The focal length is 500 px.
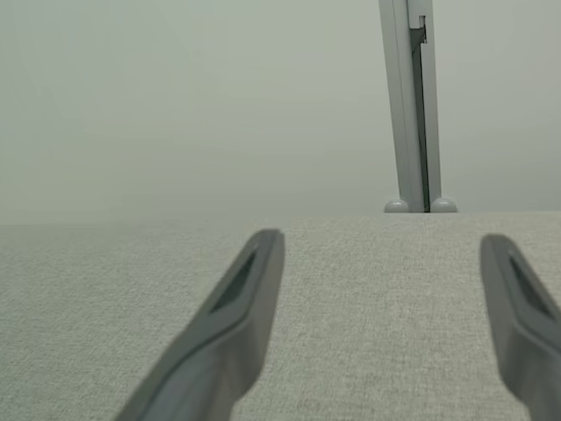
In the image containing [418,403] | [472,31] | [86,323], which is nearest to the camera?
[418,403]

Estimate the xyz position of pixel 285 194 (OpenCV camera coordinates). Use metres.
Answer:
(0.009, -0.026, 0.809)

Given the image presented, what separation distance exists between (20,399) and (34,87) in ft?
2.28

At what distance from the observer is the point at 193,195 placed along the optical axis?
34.46 inches

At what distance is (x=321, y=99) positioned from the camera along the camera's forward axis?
715mm

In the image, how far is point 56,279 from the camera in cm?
44.6

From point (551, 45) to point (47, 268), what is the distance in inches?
23.36

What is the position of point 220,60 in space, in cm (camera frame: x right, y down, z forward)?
(-8.3, -21.4, 74.7)

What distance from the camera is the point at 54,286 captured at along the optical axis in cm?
43.1

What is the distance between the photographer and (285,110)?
0.74 m

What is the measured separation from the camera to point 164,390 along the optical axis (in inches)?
2.89

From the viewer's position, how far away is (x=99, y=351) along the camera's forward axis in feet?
1.10

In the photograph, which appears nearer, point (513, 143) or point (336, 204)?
point (513, 143)

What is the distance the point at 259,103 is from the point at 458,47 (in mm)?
296

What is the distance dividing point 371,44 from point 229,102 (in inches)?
9.16

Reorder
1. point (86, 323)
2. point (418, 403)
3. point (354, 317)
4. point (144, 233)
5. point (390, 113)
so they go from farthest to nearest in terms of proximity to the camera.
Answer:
point (390, 113) > point (144, 233) > point (86, 323) > point (354, 317) > point (418, 403)

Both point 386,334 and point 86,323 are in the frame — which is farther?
point 86,323

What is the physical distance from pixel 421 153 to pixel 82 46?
53.0 cm

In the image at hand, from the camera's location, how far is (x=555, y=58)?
572 mm

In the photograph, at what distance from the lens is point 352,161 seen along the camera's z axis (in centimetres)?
74.2

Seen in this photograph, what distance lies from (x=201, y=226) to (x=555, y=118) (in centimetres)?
46.4

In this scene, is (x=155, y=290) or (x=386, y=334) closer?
(x=386, y=334)

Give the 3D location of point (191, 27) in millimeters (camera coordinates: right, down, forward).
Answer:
(-121, -257, 740)
